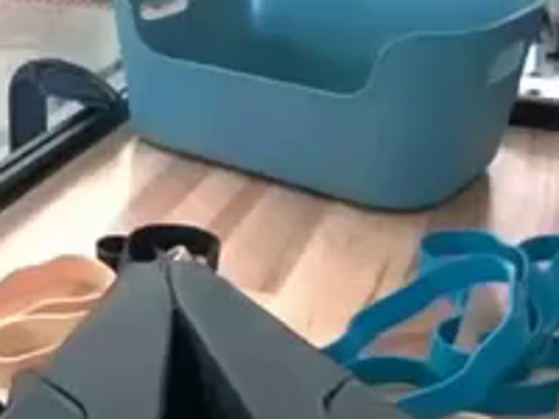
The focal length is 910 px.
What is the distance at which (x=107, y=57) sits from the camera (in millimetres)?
4073

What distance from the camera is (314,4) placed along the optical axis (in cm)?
74.8

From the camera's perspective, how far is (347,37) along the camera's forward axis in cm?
74.9

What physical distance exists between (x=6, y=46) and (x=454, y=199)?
3.932 meters

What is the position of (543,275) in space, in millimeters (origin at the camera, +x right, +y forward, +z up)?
(124, 477, -31)

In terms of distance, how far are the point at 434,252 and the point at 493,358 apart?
4.92 inches

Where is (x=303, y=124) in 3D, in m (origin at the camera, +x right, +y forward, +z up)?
(0.013, 0.602, 0.056)

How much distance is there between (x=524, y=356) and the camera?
41.0cm

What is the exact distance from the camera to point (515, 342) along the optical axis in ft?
1.320

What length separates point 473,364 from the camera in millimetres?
387

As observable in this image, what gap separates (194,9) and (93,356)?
2.266 ft

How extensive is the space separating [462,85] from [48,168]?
27.1 centimetres

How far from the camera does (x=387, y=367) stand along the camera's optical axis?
0.413 metres

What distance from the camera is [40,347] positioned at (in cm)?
39.4

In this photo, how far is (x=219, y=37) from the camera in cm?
76.3

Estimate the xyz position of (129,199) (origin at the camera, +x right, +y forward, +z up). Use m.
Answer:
(-0.097, 0.578, 0.006)

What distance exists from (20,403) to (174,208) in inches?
19.87
